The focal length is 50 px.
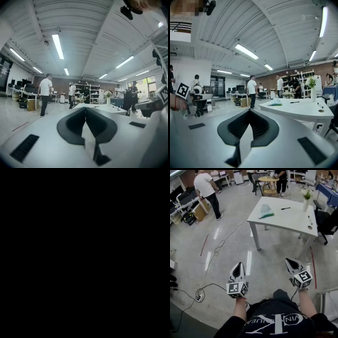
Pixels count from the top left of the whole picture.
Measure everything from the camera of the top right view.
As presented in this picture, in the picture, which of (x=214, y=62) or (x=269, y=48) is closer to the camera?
(x=269, y=48)

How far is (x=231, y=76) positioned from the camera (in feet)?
18.19

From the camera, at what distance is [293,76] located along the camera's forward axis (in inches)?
140.08

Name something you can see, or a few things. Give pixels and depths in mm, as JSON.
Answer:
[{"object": "pouch", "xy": [277, 103], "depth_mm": 636}]

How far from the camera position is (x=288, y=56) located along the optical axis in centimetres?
276.7

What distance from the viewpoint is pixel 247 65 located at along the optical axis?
3751 mm

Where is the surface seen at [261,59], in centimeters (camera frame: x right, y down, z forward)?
(49.5, -160.8, 311.5)

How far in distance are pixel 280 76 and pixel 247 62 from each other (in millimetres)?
3401

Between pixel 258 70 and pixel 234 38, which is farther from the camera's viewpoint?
pixel 258 70

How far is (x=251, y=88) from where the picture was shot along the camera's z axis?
2.29 meters

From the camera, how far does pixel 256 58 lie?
91.97 inches

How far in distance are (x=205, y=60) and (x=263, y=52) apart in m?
3.39

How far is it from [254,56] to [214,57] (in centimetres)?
228.8

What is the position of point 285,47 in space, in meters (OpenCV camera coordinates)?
(1.589, -1.826, 2.025)

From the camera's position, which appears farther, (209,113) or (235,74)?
(235,74)

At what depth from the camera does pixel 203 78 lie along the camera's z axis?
1.99 metres

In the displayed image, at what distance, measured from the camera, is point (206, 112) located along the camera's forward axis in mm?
1608

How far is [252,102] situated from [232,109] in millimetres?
1142
